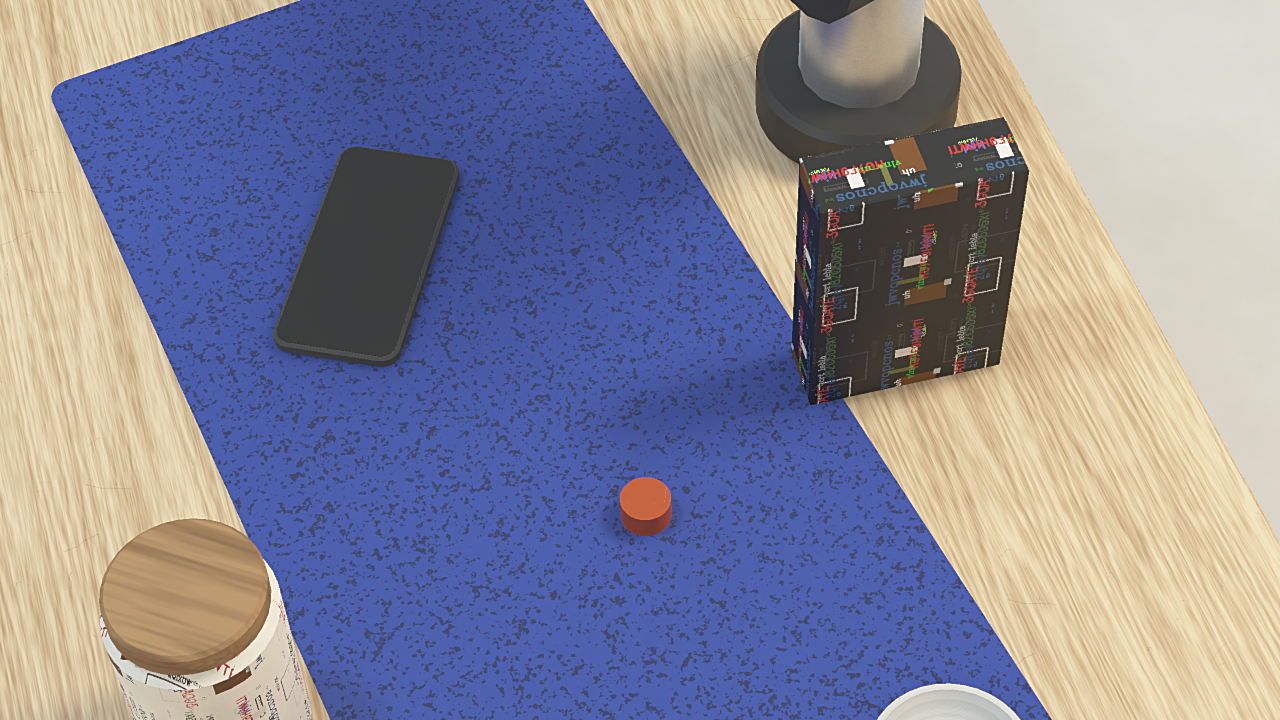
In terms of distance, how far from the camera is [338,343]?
4.275 feet

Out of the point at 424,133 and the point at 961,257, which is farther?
the point at 424,133

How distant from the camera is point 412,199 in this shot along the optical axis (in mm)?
1362

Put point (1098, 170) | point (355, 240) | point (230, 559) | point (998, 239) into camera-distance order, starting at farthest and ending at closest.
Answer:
point (1098, 170) → point (355, 240) → point (998, 239) → point (230, 559)

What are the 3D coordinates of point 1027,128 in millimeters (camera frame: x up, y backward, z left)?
(130, -1395, -218)

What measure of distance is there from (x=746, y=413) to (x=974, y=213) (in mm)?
171

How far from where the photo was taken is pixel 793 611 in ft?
3.964

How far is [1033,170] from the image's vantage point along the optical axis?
1376 mm

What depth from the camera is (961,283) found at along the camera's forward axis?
1.229 metres

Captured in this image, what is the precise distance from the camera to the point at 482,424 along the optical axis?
1280 mm

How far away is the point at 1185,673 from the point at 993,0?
1.259m

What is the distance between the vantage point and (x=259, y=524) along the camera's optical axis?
49.06 inches

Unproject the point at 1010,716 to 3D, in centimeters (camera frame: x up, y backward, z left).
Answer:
(-16.5, -114.9, -17.1)

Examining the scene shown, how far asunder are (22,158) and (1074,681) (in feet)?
2.140

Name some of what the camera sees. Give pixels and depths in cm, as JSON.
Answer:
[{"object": "jar", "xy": [199, 627], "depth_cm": 106.0}, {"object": "cap", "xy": [645, 506], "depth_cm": 122.9}]

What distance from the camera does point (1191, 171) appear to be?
2.209 m

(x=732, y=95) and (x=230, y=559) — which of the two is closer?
(x=230, y=559)

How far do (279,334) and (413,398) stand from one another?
0.267 feet
